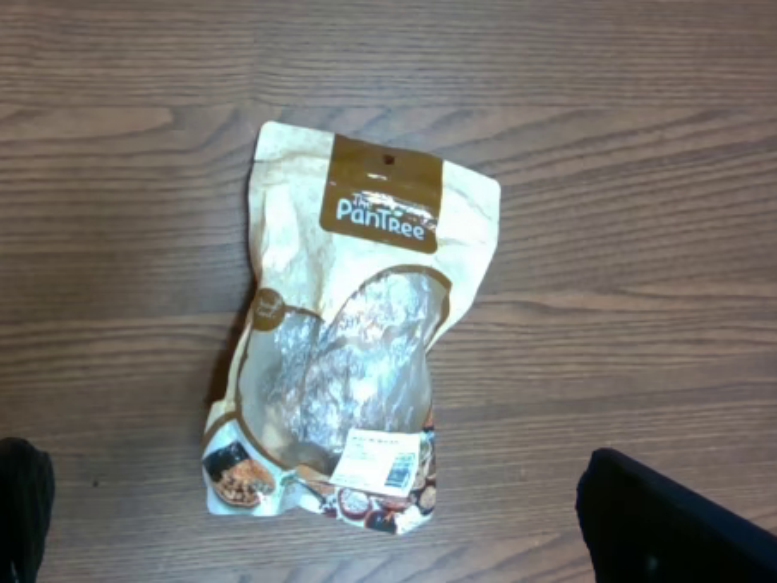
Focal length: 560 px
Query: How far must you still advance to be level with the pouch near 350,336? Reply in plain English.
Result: The pouch near 350,336 lies ahead of the gripper tips, along the gripper axis, by 191 millimetres.
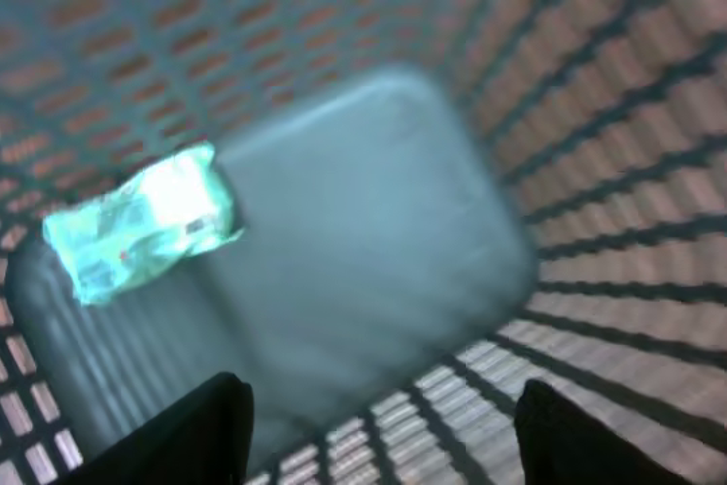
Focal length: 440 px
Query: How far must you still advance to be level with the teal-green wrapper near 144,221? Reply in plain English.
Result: The teal-green wrapper near 144,221 lies ahead of the gripper tips, along the gripper axis, by 207 millimetres.
